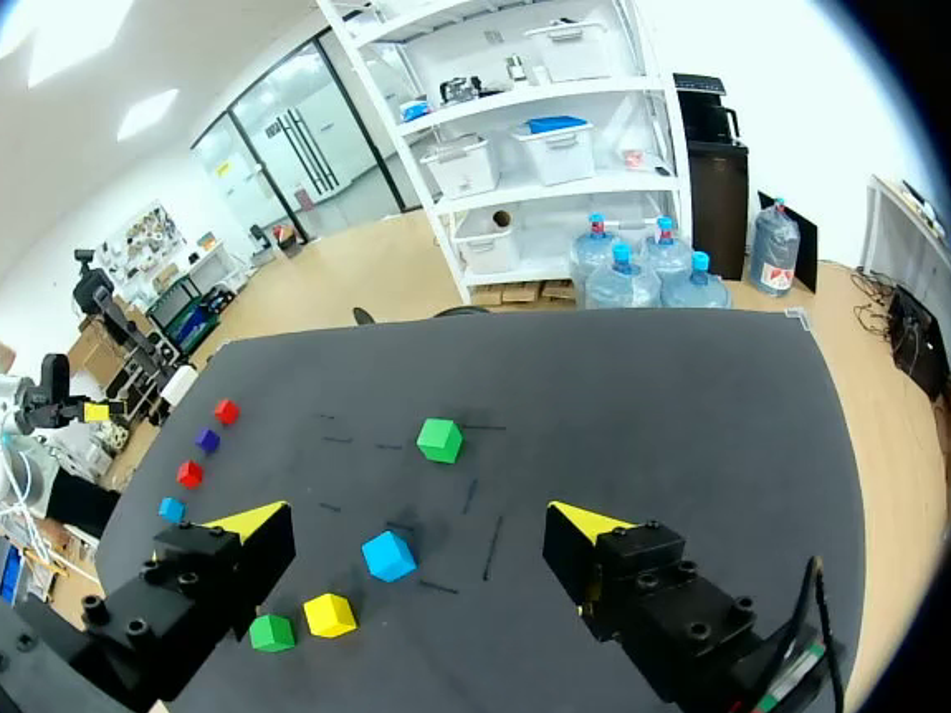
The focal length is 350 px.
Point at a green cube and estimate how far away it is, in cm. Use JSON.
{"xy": [440, 437], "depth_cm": 31.9}
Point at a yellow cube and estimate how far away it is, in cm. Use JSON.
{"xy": [329, 616], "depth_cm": 23.1}
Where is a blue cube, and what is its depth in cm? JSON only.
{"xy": [389, 558], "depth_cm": 25.4}
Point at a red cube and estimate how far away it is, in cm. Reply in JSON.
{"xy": [191, 472], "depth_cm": 45.2}
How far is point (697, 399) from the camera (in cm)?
26.5
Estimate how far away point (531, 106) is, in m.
1.19
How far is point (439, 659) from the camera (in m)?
0.21
